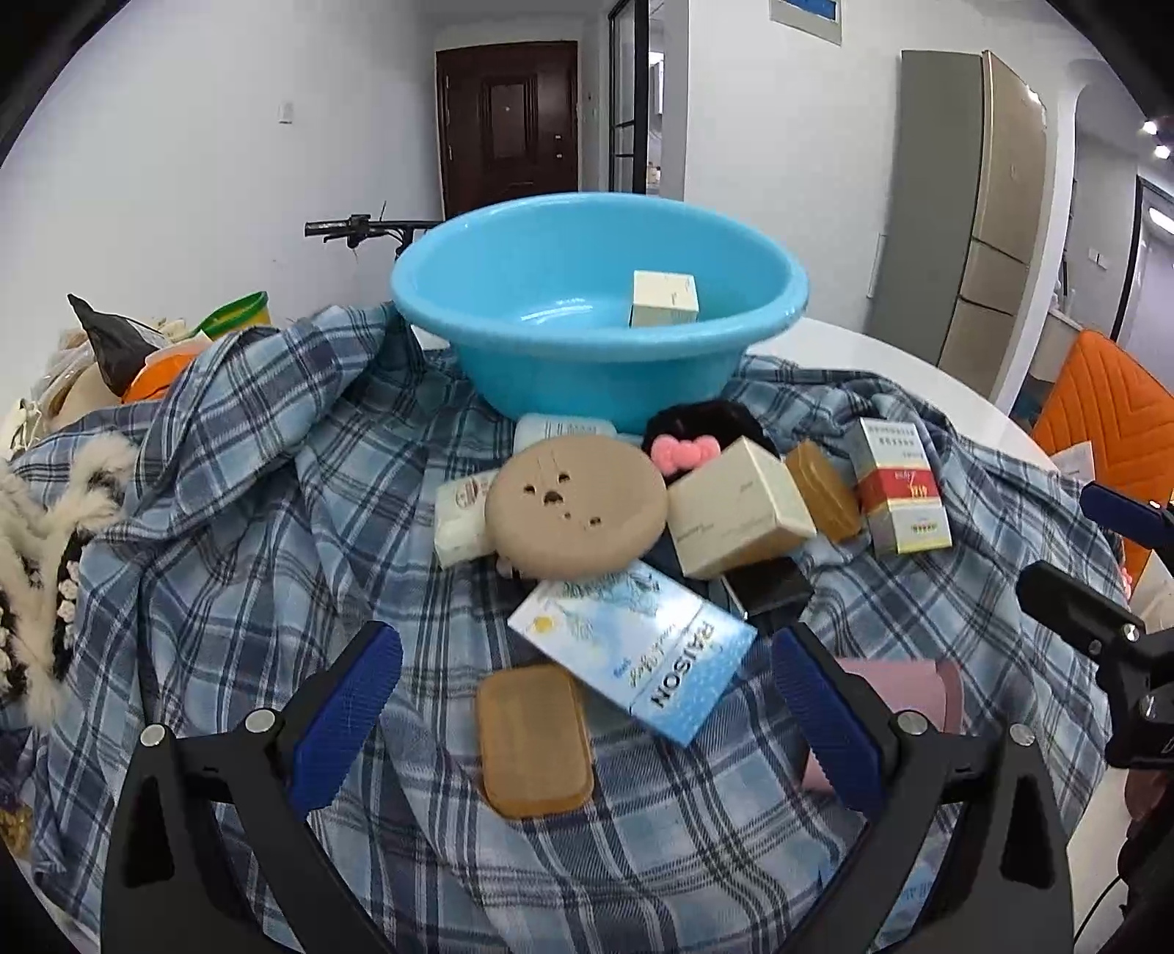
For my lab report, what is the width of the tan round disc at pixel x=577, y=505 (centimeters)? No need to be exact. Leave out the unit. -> 8
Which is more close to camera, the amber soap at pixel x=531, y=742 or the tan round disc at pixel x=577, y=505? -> amber soap
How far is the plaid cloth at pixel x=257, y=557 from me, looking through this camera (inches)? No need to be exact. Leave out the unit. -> 8
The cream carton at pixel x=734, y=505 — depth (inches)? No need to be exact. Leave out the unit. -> 7
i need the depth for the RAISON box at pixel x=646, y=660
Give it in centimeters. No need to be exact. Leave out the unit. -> 16
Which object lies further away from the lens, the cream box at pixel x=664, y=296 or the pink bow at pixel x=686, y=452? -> cream box
